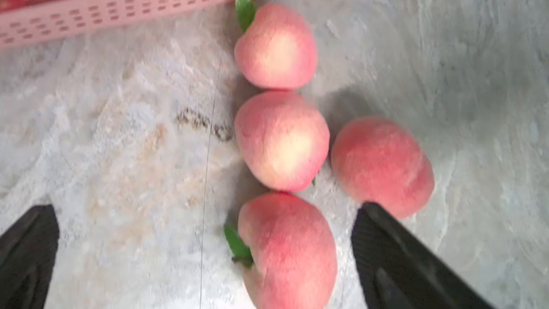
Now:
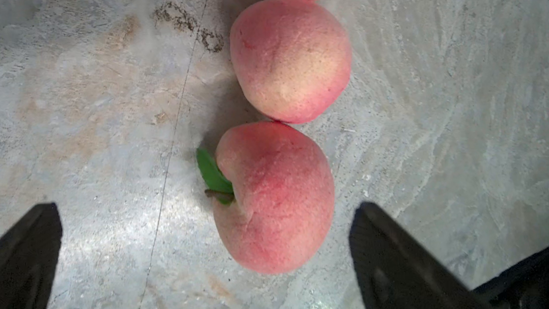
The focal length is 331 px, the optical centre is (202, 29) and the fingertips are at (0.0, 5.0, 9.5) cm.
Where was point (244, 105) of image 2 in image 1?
[257, 182]
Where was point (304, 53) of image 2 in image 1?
[284, 135]
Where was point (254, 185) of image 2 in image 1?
[263, 245]
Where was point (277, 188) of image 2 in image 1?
[280, 246]
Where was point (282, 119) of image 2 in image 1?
[282, 189]
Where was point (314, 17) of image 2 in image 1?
[288, 106]
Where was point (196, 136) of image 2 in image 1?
[222, 213]
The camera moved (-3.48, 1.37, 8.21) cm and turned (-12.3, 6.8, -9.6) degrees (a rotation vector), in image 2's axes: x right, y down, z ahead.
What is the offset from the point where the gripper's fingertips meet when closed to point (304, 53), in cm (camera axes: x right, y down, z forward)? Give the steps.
Match in image 1: (284, 135)
Lens distortion: small
Corrected for the turn = (284, 135) rotated by (12.3, -6.8, 9.6) degrees = (229, 68)
Disparity in x = 229 - 304 = -75 px
Pixels from centre = 229 - 202 = 27 px
Depth = (focal length × move right - pixels from centre × move ahead) / disparity = (331 × (-3.48) - 27 × 8.21) / (-75) = (-1151.88 - 221.67) / (-75) = -1373.55 / (-75) = 18.3 cm
Right of the camera = (x - centre x) × depth / focal length = (304 - 202) × 18.3 / 331 = 5.6 cm
Down from the camera = (y - centre y) × depth / focal length = (53 - 29) × 18.3 / 331 = 1.3 cm
From the fingertips = (right, down, depth) - fingertips = (5.6, 1.3, 18.3) - (0.0, 5.0, 9.5) = (5.6, -3.7, 8.8) cm
Between the fingers? no
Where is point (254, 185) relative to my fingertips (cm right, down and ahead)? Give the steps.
Match in image 1: (263, 245)
Lens distortion: small
Corrected for the turn = (263, 245) rotated by (12.3, -6.8, 9.6) degrees = (192, 157)
Disparity in x = 192 - 254 = -62 px
Pixels from centre = 192 - 202 = -10 px
Depth = (focal length × move right - pixels from centre × move ahead) / disparity = (331 × (-3.48) - (-10) × 8.21) / (-62) = (-1151.88 - (-82.1)) / (-62) = -1069.78 / (-62) = 17.3 cm
Right of the camera ≈ 2.7 cm
Down from the camera ≈ 7.6 cm
From the fingertips = (right, down, depth) - fingertips = (2.7, 7.6, 17.3) - (0.0, 5.0, 9.5) = (2.7, 2.6, 7.8) cm
Between the fingers? no
